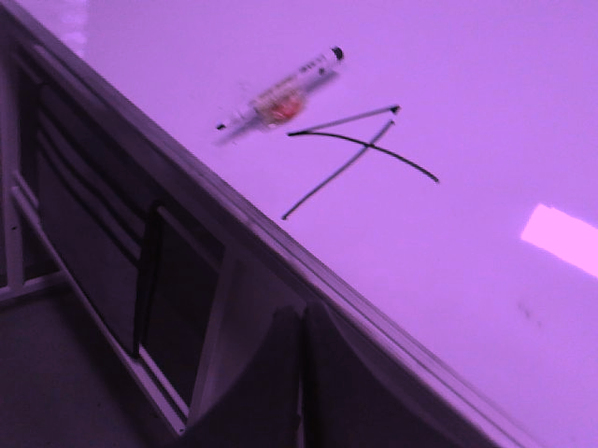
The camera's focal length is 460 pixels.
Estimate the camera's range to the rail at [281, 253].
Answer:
Roughly 34.7 centimetres from the viewpoint.
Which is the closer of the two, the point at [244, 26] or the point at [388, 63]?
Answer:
The point at [388, 63] is nearer the lens.
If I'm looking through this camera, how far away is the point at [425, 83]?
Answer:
Around 39.2 centimetres.
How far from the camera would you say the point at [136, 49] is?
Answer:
Somewhere near 54.2 centimetres.
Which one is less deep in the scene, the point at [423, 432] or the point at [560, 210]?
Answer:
The point at [423, 432].
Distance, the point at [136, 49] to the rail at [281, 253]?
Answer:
I'd say 34.7 centimetres.
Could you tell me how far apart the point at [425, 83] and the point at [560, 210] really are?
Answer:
It comes to 15.3 centimetres.
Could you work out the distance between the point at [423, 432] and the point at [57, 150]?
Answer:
82.4 centimetres or so.
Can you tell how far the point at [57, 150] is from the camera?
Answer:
Its depth is about 75.9 centimetres.
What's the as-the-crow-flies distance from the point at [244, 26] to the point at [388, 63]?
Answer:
~18.0 centimetres
